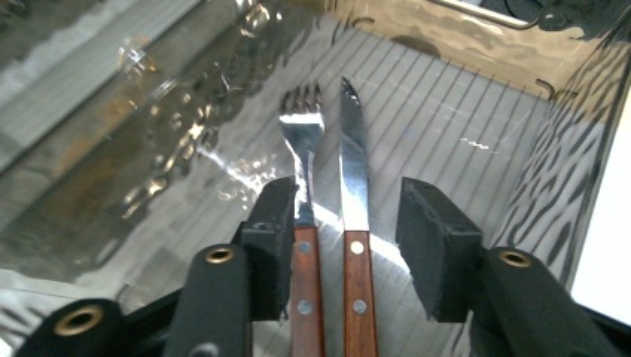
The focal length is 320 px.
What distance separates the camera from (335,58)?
0.755ft

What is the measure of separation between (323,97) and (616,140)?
0.149 metres

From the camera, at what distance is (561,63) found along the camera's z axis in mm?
197

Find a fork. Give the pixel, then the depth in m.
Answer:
[301, 137], 0.195 m

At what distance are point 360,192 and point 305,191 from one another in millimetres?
30

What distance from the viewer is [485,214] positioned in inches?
6.88

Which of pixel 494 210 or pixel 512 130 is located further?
pixel 512 130

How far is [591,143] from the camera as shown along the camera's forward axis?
12.0 cm

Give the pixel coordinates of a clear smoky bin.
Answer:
[555, 162]

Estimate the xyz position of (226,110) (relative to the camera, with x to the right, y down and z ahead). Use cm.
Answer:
(-5.7, -4.4, 20.9)

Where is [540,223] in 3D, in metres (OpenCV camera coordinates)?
(0.089, 0.018, 0.127)

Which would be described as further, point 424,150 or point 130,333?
point 424,150

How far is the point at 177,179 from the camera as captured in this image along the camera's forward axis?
0.192 m

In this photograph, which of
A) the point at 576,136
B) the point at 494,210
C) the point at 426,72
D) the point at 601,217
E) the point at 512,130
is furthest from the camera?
the point at 426,72

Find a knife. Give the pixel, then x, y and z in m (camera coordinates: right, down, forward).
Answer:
[353, 149], at (0.023, -0.017, 0.192)

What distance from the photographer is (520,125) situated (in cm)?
20.0

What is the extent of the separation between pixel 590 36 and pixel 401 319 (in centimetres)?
18.7

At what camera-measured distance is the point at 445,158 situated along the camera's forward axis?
0.191m

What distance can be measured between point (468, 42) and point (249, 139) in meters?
0.159

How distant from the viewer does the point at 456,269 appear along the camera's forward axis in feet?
0.237
